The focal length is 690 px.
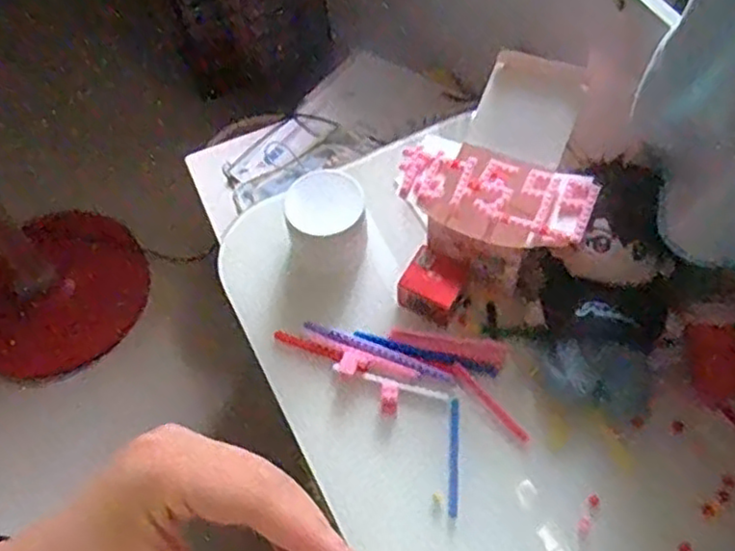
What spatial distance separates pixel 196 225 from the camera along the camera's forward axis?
1.00 metres

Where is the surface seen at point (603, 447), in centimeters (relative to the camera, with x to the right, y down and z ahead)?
(20.0, 14.6, 58.9)

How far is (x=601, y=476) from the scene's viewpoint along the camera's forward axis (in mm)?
582

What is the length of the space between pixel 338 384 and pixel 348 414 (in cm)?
2.9

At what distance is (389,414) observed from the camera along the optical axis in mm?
624

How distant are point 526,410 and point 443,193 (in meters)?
0.21

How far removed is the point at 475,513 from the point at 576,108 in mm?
373

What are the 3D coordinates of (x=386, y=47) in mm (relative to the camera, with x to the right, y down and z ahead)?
(30, -354, 1076)

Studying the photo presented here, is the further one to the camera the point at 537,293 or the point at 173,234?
the point at 173,234

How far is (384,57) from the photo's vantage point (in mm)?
1070

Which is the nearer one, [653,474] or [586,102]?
[653,474]

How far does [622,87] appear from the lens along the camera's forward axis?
2.068 feet

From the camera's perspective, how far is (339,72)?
1.07 metres

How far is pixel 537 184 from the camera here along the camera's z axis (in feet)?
2.00

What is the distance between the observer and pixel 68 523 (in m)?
0.23

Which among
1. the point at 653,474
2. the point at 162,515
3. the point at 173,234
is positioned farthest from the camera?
the point at 173,234

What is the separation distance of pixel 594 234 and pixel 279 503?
0.45m

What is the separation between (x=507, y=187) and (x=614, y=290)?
130mm

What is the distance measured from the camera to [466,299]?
665 millimetres

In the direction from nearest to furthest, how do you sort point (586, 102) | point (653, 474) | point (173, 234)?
point (653, 474)
point (586, 102)
point (173, 234)

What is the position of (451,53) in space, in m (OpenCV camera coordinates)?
(0.131, -0.348, 1.085)

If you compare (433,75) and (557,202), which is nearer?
(557,202)

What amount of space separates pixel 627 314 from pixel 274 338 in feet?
1.06
